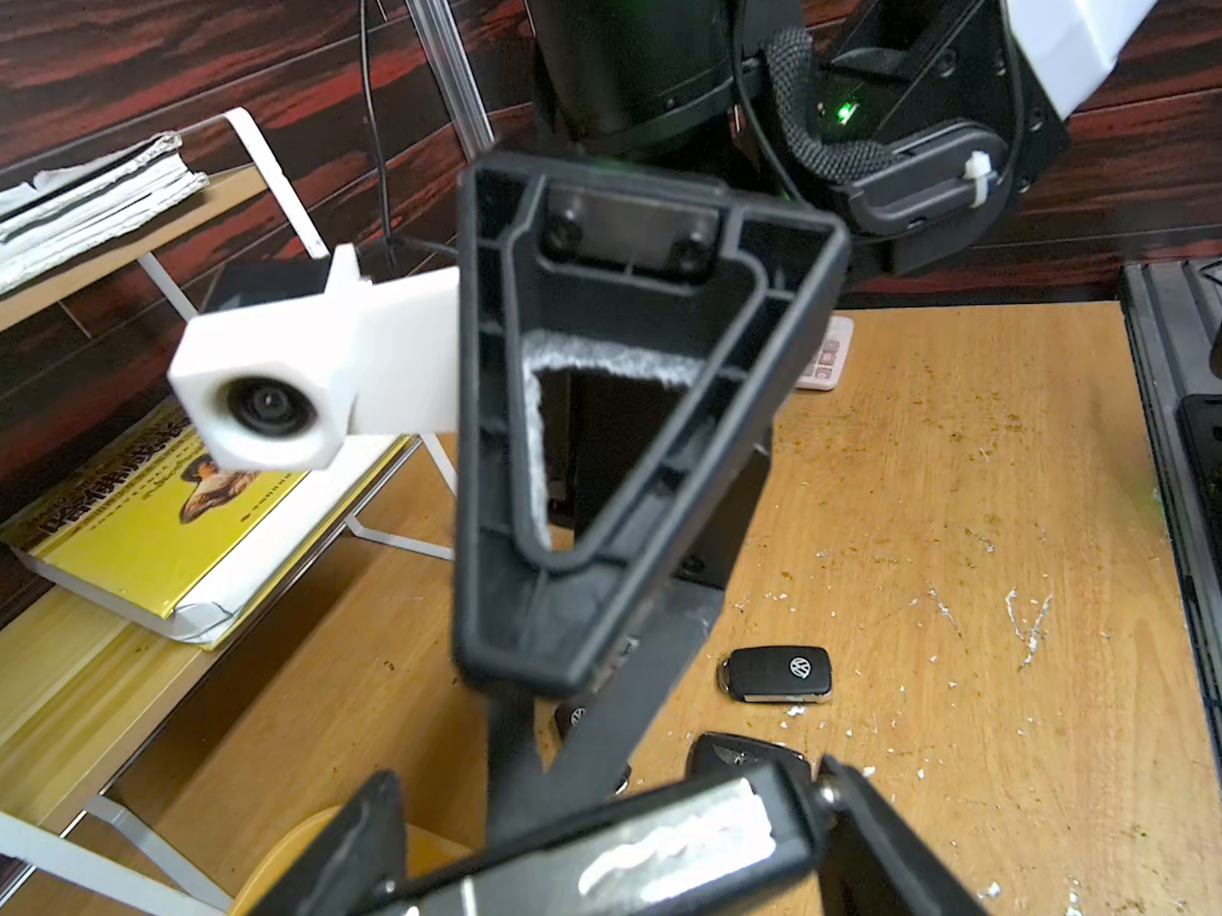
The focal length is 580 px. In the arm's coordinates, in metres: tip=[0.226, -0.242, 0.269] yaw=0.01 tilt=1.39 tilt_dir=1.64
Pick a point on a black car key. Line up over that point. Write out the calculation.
Black car key: at (781, 670)
Where the gripper would land: (600, 793)
Error right in the image ≈ 0.047 m
Error up in the image ≈ 0.172 m
Image right, in the arm's axes = (cos(yaw), sin(yaw)) = (cos(0.01), sin(0.01)) = (1.000, 0.010)
Image up, in the arm's axes = (-sin(yaw), cos(yaw)) = (-0.010, 1.000)
Move = error right * image right + error up * image up = 0.047 * (1.000, 0.010) + 0.172 * (-0.010, 1.000) = (0.045, 0.172) m
New position = tip + move = (0.226, -0.242) + (0.045, 0.172) = (0.271, -0.070) m
Length of the move = sqrt(0.045^2 + 0.172^2) = 0.178 m
Already lined up (within 0.02 m)? 0.178 >= 0.02, so no
